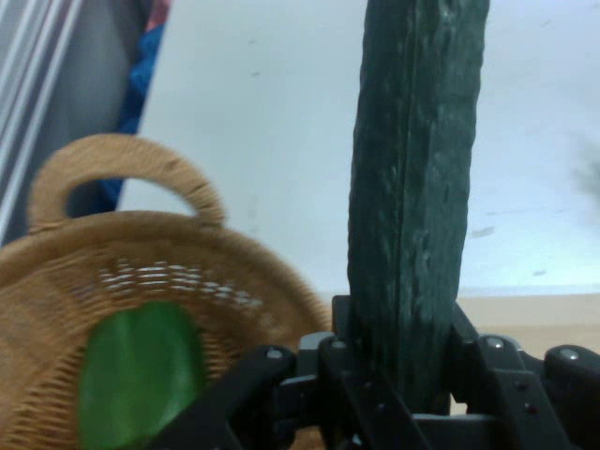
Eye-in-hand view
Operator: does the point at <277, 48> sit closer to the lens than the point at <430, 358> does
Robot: nope
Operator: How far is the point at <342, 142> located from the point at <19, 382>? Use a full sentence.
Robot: The segment joining the point at <342, 142> and the point at <19, 382> has a length of 29.6 cm.
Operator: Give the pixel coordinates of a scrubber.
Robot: There isn't a scrubber in this view.
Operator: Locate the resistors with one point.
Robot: The camera can't see the resistors from here.
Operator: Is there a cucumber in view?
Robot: yep
